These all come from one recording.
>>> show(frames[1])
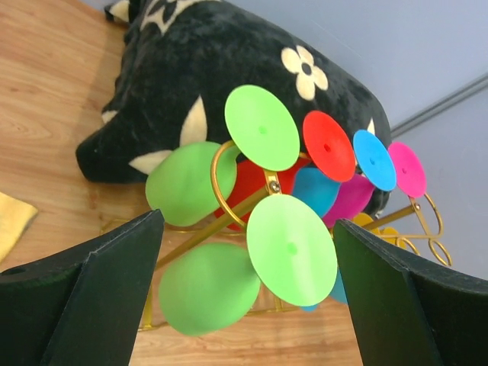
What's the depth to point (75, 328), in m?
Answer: 0.076 m.
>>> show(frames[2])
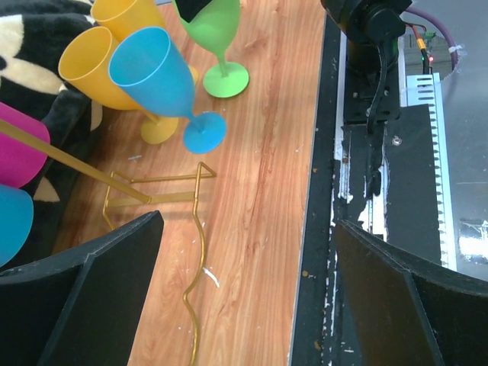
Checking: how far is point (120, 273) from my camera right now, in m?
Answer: 0.102 m.
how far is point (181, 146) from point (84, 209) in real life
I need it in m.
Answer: 0.194 m.
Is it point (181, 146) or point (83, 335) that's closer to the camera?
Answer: Point (83, 335).
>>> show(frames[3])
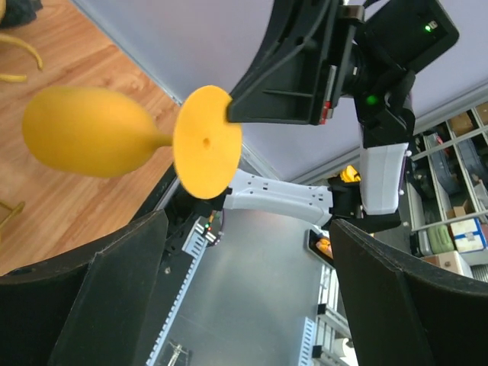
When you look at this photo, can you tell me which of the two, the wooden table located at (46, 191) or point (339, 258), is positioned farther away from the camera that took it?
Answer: The wooden table located at (46, 191).
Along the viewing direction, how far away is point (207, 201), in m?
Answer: 0.511 m.
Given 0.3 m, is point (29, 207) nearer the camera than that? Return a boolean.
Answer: False
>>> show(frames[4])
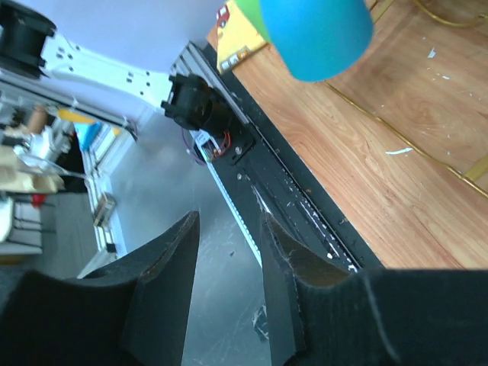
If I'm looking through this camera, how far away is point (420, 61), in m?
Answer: 0.397 m.
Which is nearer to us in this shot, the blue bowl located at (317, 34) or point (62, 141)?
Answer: The blue bowl located at (317, 34).
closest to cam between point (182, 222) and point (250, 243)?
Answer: Point (182, 222).
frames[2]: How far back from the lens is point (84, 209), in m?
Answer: 0.493 m.
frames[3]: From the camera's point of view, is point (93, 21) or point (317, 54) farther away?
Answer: Point (93, 21).
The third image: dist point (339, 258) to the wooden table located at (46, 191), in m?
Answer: 0.478 m.
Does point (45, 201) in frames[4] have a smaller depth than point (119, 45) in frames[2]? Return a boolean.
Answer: False
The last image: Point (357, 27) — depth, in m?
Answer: 0.236 m.
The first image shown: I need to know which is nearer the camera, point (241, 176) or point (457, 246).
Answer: Point (241, 176).
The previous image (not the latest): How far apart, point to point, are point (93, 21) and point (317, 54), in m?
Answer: 0.644 m.
